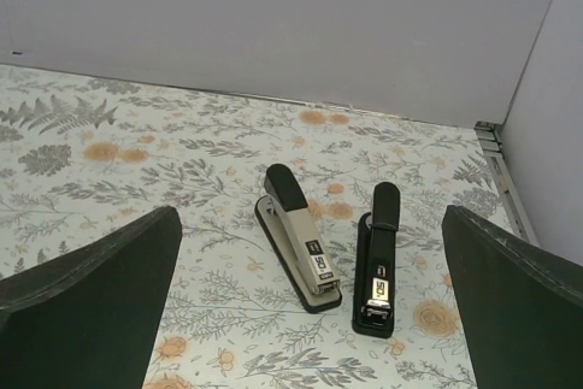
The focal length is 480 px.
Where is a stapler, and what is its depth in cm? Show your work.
Location: (283, 216)
Opposite edges: (265, 176), (331, 308)
Apparent size = √((331 − 265)² + (308 − 176)²) = 148 px
Actual size ≈ 14.6 cm
Distance from the camera = focal length × actual size / apparent size = 480 × 14.6 / 148 = 47.4 cm
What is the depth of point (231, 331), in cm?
40.3
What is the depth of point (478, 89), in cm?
73.0
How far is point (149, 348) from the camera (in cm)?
12.3
